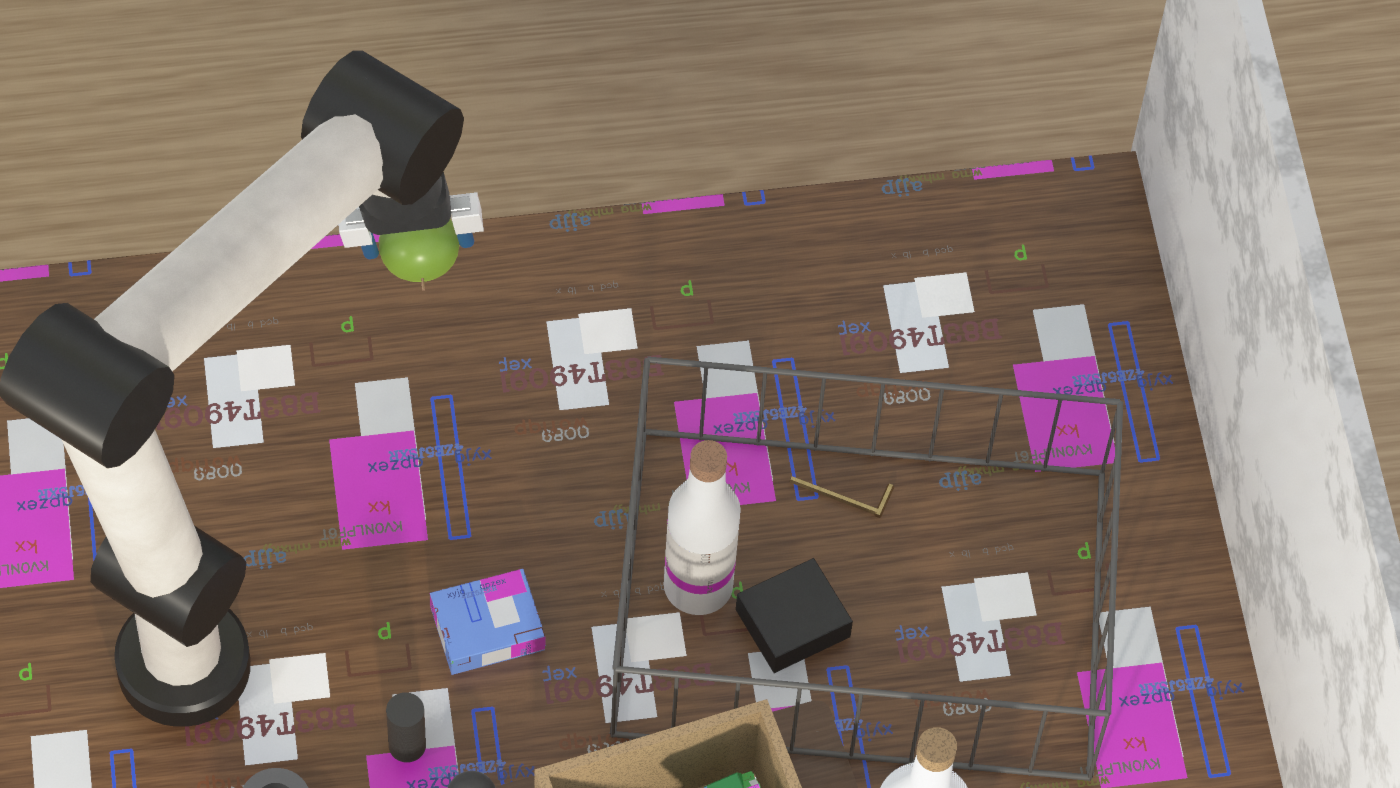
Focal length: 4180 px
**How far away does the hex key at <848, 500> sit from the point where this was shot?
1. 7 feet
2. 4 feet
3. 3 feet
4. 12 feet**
4

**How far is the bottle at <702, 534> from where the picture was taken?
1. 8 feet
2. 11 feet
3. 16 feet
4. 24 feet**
2

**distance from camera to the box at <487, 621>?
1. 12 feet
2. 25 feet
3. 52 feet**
1

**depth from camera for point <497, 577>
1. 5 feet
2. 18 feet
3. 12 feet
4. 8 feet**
3

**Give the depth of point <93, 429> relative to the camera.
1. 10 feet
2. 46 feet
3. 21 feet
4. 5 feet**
1

